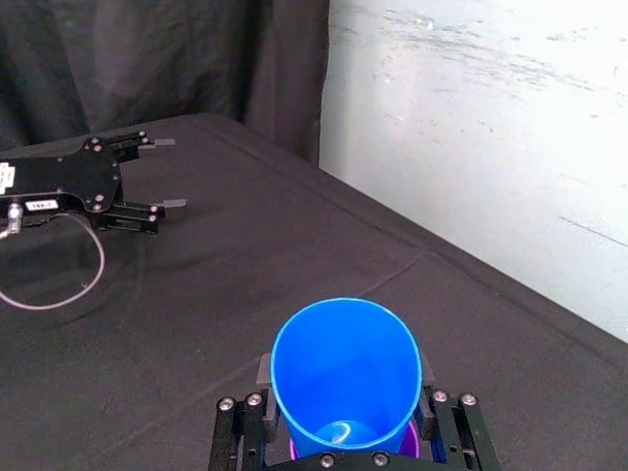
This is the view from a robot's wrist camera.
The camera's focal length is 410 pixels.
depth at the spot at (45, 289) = 40.0 centimeters
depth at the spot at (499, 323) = 37.6 centimeters
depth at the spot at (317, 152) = 84.7 centimeters
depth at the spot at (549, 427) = 29.4 centimeters
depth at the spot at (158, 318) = 37.2 centimeters
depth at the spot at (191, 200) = 54.5 centimeters
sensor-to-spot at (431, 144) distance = 77.4 centimeters
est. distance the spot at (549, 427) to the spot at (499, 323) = 10.1 centimeters
